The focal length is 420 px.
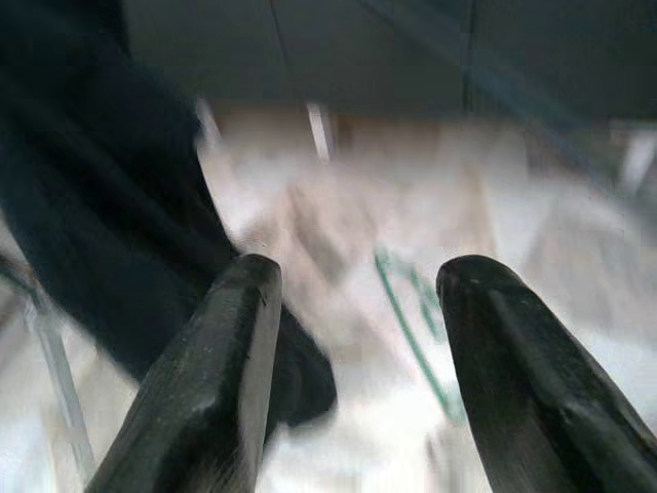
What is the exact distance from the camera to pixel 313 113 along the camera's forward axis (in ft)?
3.42

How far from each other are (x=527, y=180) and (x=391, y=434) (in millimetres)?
645

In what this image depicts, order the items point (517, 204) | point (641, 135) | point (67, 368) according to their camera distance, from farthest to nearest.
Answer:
point (517, 204)
point (641, 135)
point (67, 368)

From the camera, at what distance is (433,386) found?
2.435 ft

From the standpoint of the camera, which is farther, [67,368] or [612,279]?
[612,279]

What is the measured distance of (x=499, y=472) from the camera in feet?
0.23

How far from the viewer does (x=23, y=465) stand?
0.79 metres

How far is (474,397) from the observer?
0.262 ft

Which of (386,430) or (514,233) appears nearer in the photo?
(386,430)

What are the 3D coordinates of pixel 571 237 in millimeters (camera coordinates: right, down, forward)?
(494, -18, 862)

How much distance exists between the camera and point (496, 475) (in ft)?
0.23

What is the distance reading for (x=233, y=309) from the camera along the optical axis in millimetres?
69

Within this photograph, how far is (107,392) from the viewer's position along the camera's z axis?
837 mm

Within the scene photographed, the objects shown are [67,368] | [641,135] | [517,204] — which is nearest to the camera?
[67,368]

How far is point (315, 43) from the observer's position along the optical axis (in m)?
0.81

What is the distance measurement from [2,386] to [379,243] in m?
0.87

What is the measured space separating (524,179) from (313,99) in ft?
1.70

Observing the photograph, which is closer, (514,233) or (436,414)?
(436,414)

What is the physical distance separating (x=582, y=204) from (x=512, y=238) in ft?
0.58

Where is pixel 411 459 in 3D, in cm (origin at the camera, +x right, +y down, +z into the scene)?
(12.8, 34.8, 68.0)

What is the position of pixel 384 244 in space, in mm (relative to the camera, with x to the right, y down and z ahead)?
(115, -3, 935)

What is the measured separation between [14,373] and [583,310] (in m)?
1.18

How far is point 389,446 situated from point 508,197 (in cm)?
59.3
